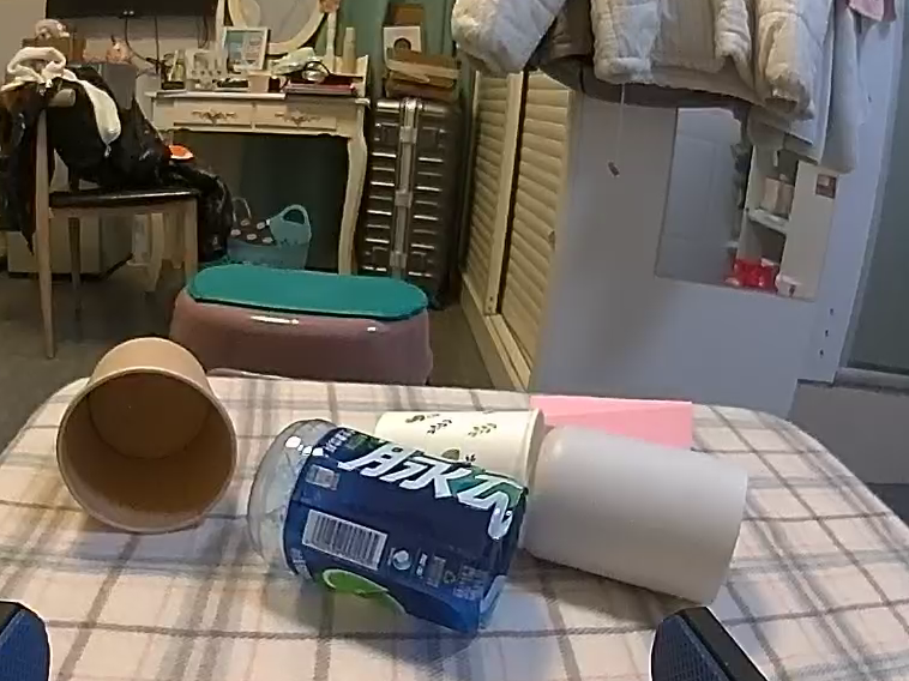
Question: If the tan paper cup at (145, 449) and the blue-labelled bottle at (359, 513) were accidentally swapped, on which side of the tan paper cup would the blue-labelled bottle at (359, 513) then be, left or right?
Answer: Left.

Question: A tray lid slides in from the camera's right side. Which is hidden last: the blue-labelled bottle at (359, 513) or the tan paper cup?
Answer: The tan paper cup.

